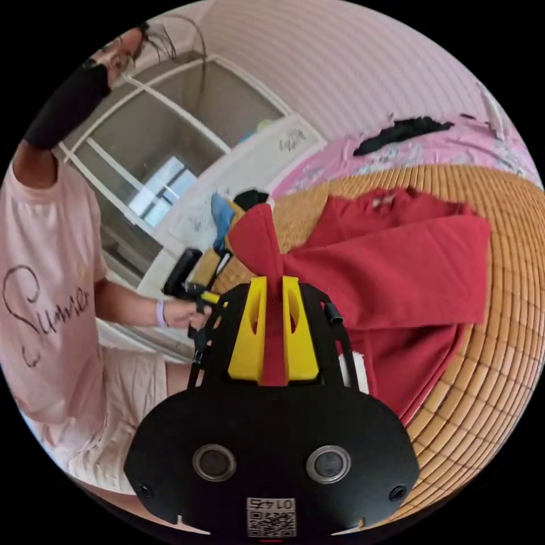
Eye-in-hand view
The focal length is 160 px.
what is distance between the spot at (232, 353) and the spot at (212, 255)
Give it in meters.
0.933 m
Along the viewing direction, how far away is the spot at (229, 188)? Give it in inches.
44.6 in
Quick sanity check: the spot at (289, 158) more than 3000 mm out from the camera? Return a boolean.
false
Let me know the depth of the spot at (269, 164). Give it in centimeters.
121.6 cm
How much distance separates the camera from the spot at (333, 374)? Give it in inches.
2.2 in
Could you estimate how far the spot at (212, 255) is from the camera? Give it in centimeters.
91.4 cm
